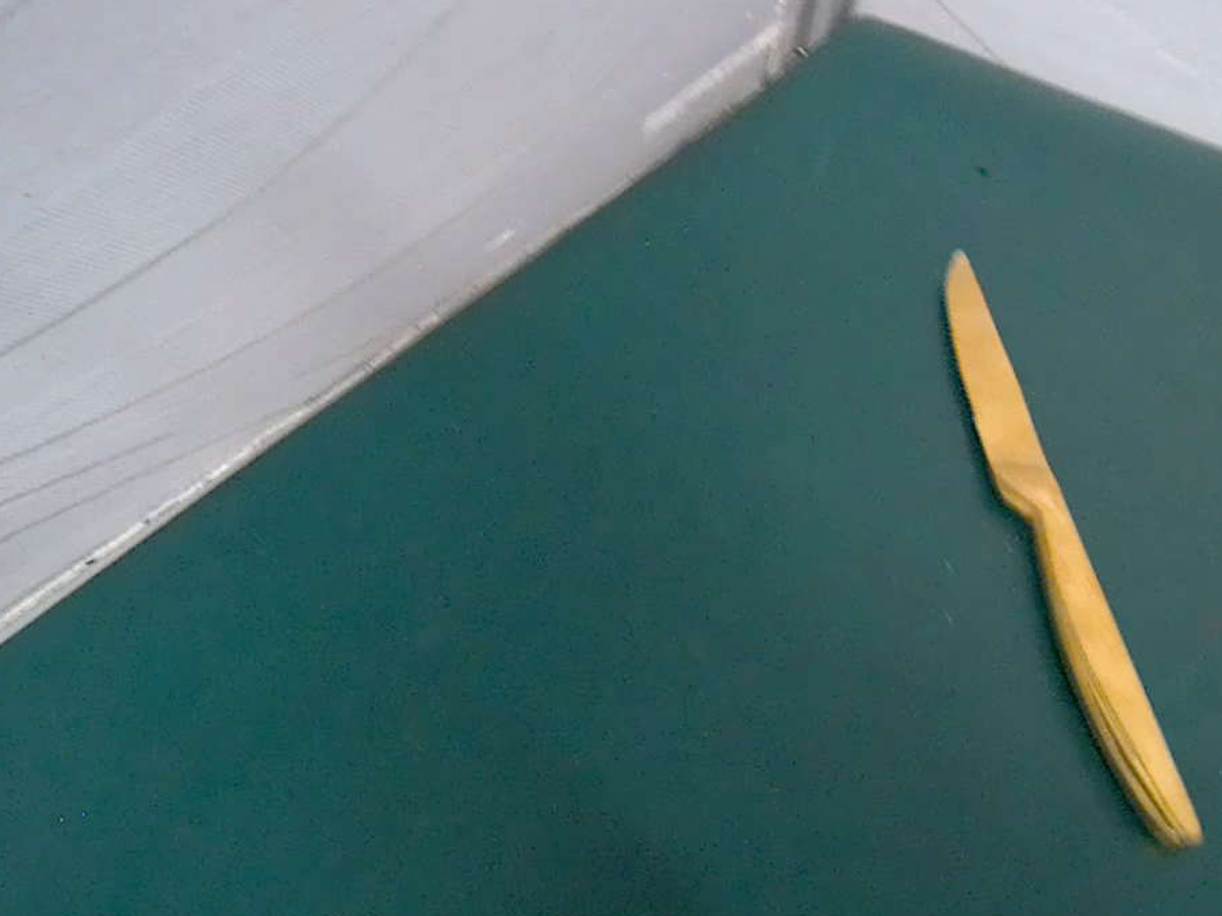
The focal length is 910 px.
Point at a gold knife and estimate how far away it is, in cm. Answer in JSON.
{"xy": [1084, 627], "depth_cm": 25.2}
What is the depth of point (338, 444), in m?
0.306
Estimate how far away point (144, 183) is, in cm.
27.3
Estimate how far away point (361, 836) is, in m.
0.222
